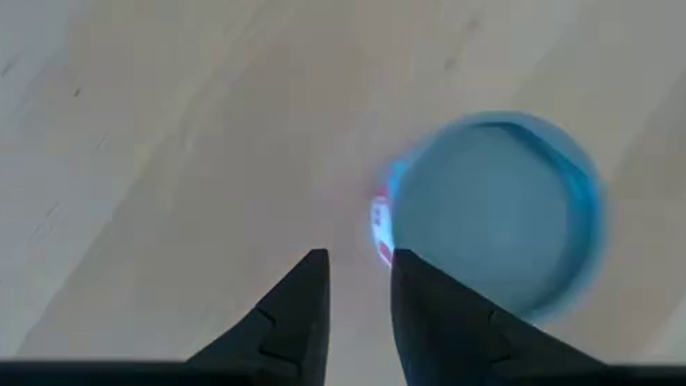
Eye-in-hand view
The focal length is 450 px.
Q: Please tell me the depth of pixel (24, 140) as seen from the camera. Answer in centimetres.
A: 14.7 cm
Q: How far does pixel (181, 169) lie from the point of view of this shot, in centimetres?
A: 15.3 cm
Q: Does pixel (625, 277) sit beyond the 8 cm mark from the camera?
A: yes
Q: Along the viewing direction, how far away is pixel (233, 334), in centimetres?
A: 6.6 cm
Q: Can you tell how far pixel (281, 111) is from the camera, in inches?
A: 6.2 in
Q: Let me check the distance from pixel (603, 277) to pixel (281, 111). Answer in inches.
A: 5.3 in
